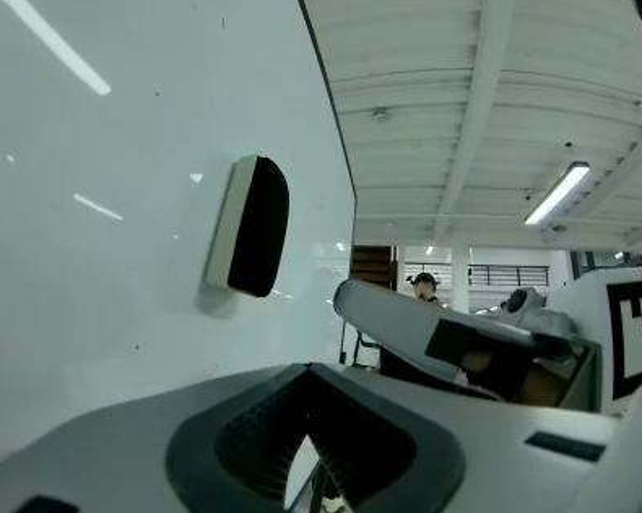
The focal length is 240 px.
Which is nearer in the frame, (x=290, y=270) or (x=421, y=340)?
(x=421, y=340)

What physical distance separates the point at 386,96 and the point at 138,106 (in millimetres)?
1950

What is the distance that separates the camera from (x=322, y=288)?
0.499 metres

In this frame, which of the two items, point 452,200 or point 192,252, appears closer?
point 192,252

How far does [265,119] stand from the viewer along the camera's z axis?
0.768 ft

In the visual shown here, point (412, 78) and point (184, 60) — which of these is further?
point (412, 78)

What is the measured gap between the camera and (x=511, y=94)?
134.9 centimetres

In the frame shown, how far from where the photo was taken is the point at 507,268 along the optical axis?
10.751ft

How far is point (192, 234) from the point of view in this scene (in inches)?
6.02

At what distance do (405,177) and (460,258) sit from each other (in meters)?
1.677

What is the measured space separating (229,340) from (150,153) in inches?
6.20

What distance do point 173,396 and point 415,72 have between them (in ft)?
6.413

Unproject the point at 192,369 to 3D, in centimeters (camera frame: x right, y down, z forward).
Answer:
(-9.1, 8.2, 15.4)

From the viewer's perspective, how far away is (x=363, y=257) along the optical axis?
349.5 cm

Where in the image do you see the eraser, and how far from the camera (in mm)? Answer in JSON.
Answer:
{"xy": [249, 226], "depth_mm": 175}

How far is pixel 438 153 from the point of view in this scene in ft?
6.865

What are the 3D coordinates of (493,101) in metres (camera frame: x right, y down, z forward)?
(1.307, -1.150, 1.446)

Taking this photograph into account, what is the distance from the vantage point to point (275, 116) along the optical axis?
0.835 feet
